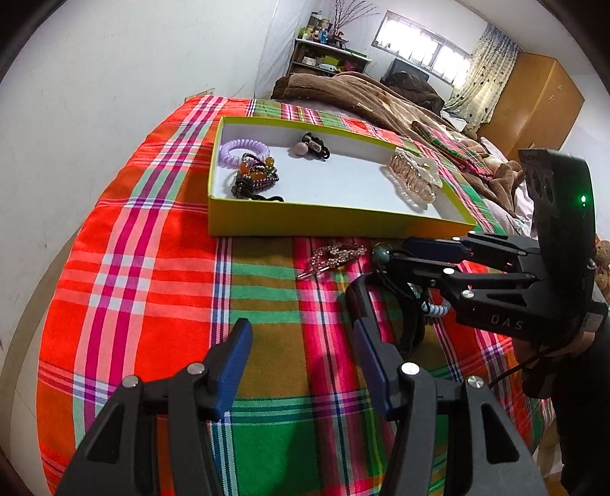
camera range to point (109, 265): 4.5 inches
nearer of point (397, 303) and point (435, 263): Point (435, 263)
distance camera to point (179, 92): 28.6 inches
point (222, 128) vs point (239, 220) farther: Point (222, 128)
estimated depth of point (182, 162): 7.5 inches
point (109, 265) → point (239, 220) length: 3.8 inches
